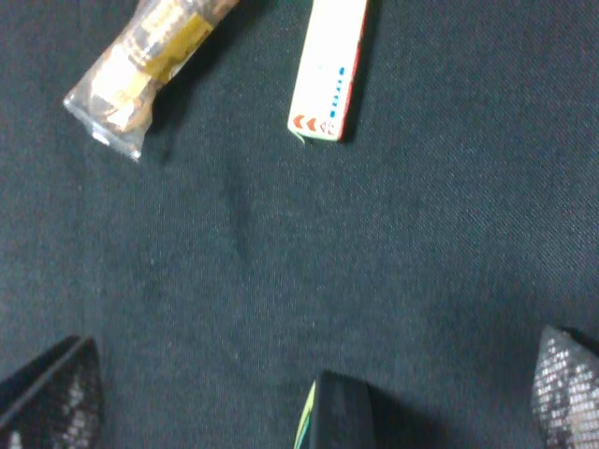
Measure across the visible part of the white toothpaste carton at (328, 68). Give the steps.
True size ≈ 2.9 cm
Endpoints: (301, 62), (354, 74)
Size in pixels = sqrt((354 - 301)^2 + (74 - 62)^2) = 54 px
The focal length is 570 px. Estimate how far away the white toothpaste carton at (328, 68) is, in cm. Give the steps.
Distance from the camera = focal length * true size / size in pixels = 570 * 2.9 / 54 = 30.6 cm
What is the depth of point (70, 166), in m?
0.342
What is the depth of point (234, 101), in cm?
33.2
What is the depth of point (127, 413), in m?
0.366
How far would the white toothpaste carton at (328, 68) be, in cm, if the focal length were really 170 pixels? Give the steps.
Distance from the camera = focal length * true size / size in pixels = 170 * 2.9 / 54 = 9.1 cm
